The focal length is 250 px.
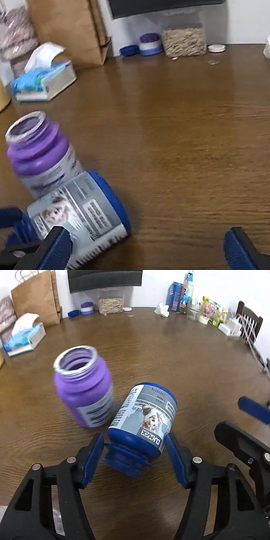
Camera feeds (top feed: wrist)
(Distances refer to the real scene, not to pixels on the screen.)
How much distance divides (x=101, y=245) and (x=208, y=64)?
1.413 feet

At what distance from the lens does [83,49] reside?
2.103 feet

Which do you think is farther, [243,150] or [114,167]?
[114,167]

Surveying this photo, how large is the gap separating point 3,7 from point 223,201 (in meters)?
0.731

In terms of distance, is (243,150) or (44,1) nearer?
(243,150)

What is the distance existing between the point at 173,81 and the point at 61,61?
0.276 metres

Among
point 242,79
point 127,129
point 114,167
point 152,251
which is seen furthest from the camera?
point 242,79

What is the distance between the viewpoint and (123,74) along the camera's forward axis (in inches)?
21.67

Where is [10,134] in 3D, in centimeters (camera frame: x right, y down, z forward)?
(-11.5, -0.3, 21.3)

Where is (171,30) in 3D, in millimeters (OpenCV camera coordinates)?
(79, -240, 535)

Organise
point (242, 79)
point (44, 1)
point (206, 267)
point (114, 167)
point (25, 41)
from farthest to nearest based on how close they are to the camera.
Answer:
1. point (25, 41)
2. point (44, 1)
3. point (242, 79)
4. point (114, 167)
5. point (206, 267)

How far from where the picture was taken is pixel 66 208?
0.567 feet

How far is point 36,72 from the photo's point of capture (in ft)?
1.789

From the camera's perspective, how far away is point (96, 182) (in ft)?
0.617

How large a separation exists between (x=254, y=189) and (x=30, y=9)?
0.734 meters

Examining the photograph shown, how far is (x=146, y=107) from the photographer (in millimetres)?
396

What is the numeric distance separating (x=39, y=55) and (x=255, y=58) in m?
0.491

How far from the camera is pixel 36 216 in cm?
16.9

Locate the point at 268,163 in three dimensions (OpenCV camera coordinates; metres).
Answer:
(0.141, 0.028, 0.238)

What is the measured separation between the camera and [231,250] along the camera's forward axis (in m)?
0.096

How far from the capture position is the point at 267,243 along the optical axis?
16.8 cm

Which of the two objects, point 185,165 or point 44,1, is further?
point 44,1

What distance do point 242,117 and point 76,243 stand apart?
260 millimetres
